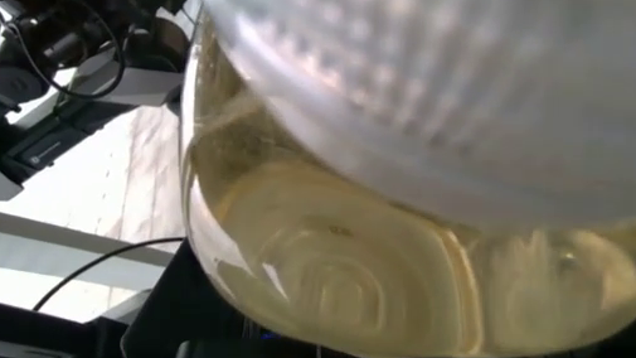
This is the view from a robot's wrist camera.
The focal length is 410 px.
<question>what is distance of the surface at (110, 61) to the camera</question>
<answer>The surface at (110, 61) has a depth from the camera of 50.1 centimetres.</answer>
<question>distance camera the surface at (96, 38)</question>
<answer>The camera sees the surface at (96, 38) at a depth of 48.3 centimetres.</answer>
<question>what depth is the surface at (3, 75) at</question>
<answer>The surface at (3, 75) appears at a camera distance of 48.5 centimetres.</answer>
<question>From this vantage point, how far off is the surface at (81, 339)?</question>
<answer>Seen from the camera, the surface at (81, 339) lies at a depth of 36.3 centimetres.</answer>
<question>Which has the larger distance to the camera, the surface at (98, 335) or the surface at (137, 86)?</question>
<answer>Given the surface at (98, 335) and the surface at (137, 86), the farther one from the lens is the surface at (137, 86).</answer>
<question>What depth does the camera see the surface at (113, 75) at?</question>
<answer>The z-distance from the camera to the surface at (113, 75) is 50.3 centimetres.</answer>
